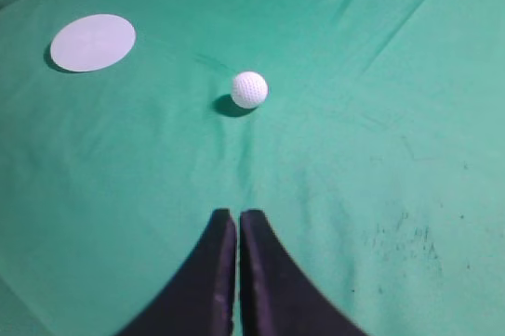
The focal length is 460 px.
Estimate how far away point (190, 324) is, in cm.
6.8
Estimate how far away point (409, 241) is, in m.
0.37
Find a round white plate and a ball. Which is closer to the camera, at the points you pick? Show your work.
Round white plate: pixel (98, 40), depth ≈ 66.3 cm
Ball: pixel (250, 88), depth ≈ 48.7 cm
Depths: 48.7 < 66.3
Answer: ball
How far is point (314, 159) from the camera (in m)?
0.44
